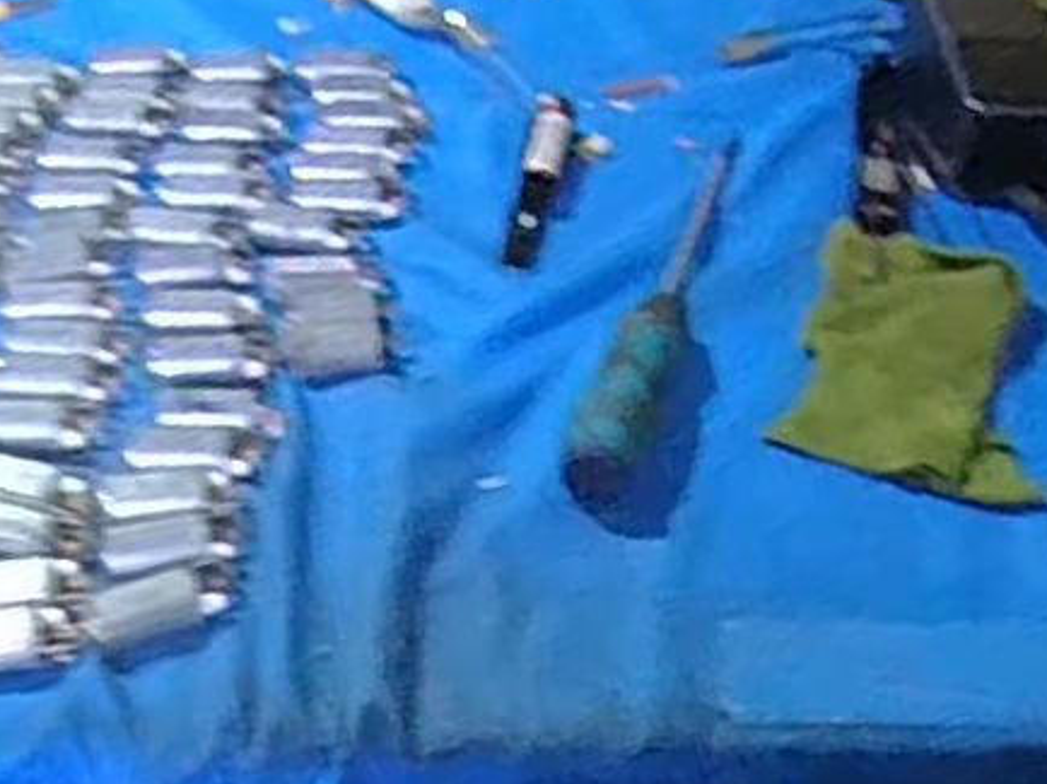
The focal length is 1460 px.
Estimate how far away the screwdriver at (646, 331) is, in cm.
57.3
